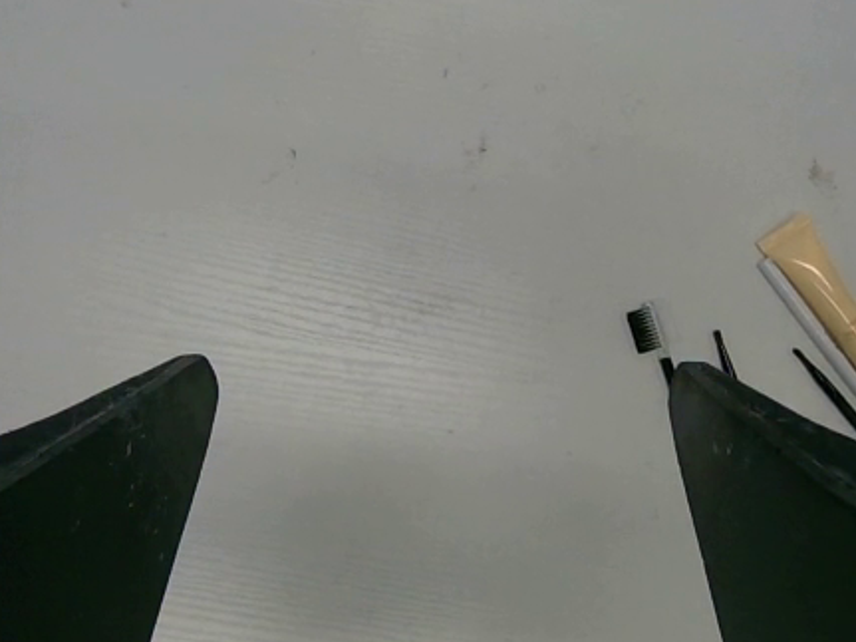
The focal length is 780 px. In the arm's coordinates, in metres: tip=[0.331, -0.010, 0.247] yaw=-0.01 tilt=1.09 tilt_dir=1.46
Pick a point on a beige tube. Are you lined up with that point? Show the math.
Beige tube: at (793, 245)
Spot straight below the gripper: (369, 412)
Gap right in the picture ≈ 0.222 m
Gap up in the picture ≈ 0.090 m
Picture right, in the arm's axes = (cos(yaw), sin(yaw)) = (cos(-0.01), sin(-0.01)) = (1.000, -0.010)
Picture up, in the arm's axes = (-sin(yaw), cos(yaw)) = (0.010, 1.000)
Move = gap right * picture right + gap up * picture up = 0.222 * (1.000, -0.010) + 0.090 * (0.010, 1.000) = (0.223, 0.088) m
New position = tip + move = (0.331, -0.010) + (0.223, 0.088) = (0.554, 0.078) m
Length of the move = sqrt(0.223^2 + 0.088^2) = 0.240 m
Lined up (within 0.02 m)? 0.240 >= 0.02, so no
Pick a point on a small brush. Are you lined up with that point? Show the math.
Small brush: at (644, 324)
Spot straight below the gripper: (369, 412)
Gap right in the picture ≈ 0.138 m
Gap up in the picture ≈ 0.045 m
Picture right, in the arm's axes = (cos(yaw), sin(yaw)) = (cos(-0.01), sin(-0.01)) = (1.000, -0.010)
Picture up, in the arm's axes = (-sin(yaw), cos(yaw)) = (0.010, 1.000)
Move = gap right * picture right + gap up * picture up = 0.138 * (1.000, -0.010) + 0.045 * (0.010, 1.000) = (0.138, 0.044) m
New position = tip + move = (0.331, -0.010) + (0.138, 0.044) = (0.469, 0.034) m
Length of the move = sqrt(0.138^2 + 0.044^2) = 0.145 m
Lined up (within 0.02 m)? 0.145 >= 0.02, so no
